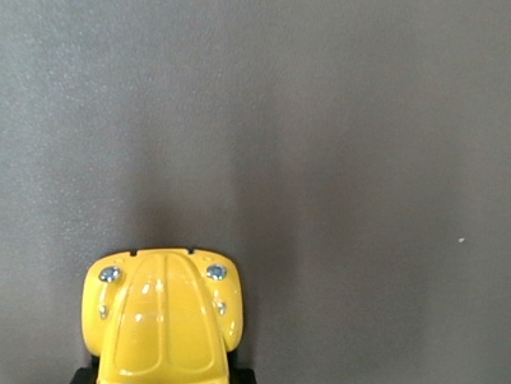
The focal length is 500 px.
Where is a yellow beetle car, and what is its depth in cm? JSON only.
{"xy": [161, 309], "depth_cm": 12.9}
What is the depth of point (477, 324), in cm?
16.4
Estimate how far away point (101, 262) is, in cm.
14.7
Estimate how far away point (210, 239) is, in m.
0.156
